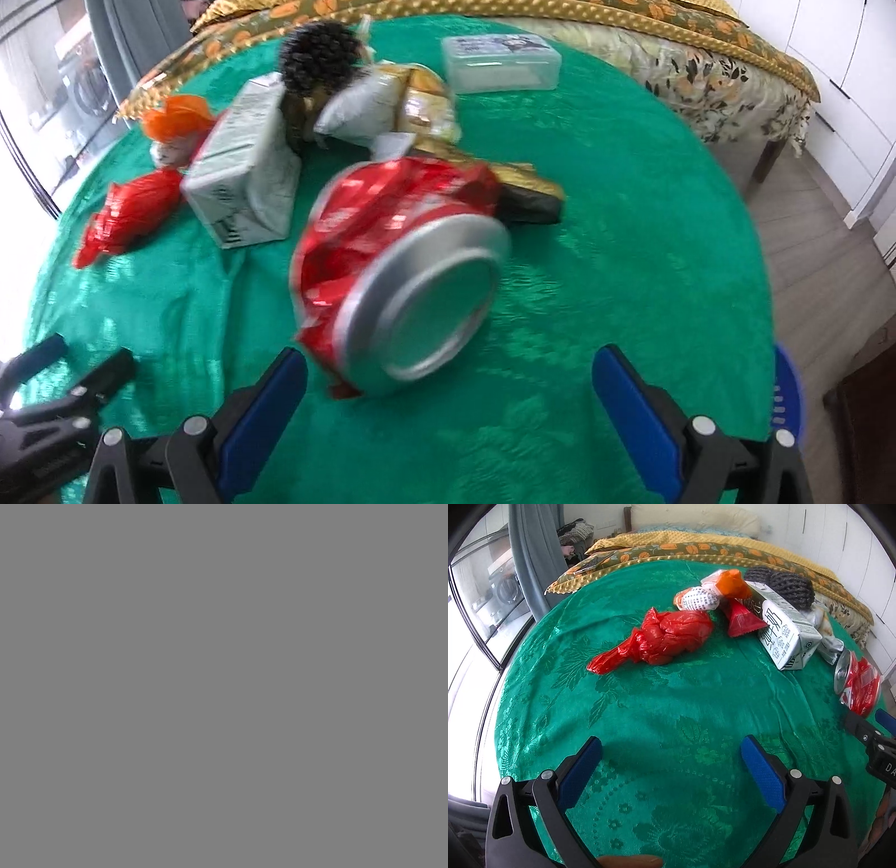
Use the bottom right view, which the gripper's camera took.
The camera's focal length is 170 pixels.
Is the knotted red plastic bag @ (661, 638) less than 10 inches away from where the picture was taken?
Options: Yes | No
Yes
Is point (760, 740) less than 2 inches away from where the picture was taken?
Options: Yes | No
No
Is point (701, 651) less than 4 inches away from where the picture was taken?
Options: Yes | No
No
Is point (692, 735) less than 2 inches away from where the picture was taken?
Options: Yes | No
No
